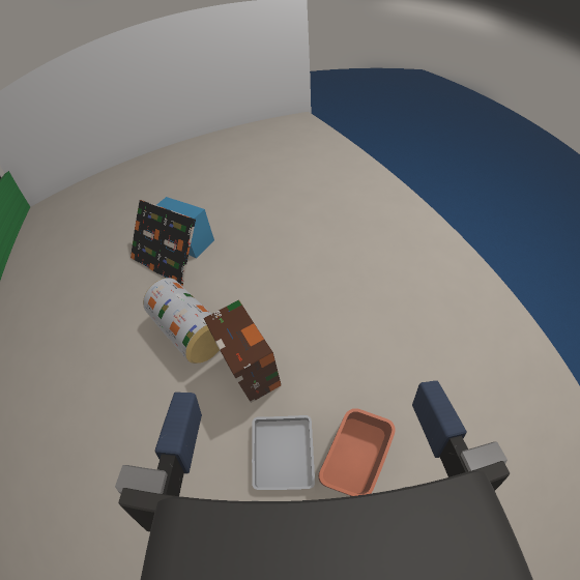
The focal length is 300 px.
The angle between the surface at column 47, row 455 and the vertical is 90°.
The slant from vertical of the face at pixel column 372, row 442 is 90°.
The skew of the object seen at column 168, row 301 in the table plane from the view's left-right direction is 42°.
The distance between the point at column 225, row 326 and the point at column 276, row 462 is 0.167 m.
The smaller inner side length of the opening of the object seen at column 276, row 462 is 0.063 m.
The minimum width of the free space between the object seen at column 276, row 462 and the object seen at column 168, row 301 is 0.105 m.
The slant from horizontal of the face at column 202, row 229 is 90°.
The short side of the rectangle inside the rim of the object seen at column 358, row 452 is 0.052 m.
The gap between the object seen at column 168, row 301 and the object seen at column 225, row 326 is 0.010 m.
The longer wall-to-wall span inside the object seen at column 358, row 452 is 0.084 m.
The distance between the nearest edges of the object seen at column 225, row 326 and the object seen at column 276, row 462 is 0.024 m.
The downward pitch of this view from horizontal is 53°.
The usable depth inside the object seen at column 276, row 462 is 0.013 m.
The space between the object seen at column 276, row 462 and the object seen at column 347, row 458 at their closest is 0.004 m.
